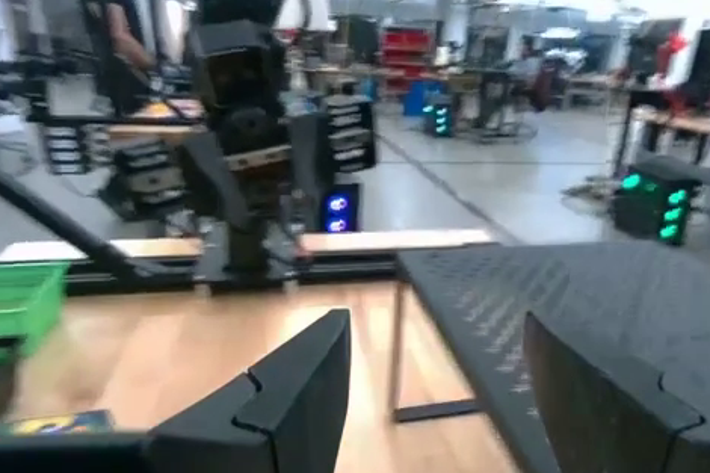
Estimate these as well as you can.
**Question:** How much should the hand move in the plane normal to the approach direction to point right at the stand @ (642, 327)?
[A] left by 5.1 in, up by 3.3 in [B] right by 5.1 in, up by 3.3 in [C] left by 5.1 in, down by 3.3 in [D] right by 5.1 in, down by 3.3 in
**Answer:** [D]

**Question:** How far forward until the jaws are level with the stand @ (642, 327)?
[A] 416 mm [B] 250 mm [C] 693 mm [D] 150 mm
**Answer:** [D]

